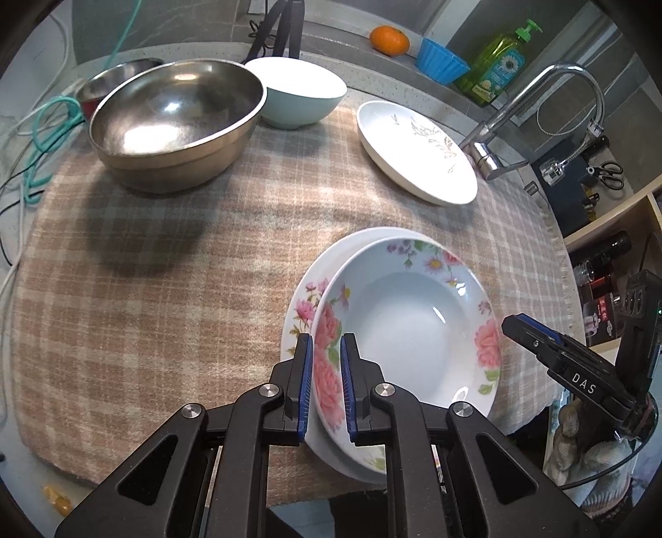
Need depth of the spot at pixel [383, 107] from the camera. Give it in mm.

288

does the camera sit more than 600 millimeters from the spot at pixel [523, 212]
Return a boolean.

False

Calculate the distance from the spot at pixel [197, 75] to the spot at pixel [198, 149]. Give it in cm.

12.4

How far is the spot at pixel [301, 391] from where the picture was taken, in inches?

3.1

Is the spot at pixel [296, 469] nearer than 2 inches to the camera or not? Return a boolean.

False

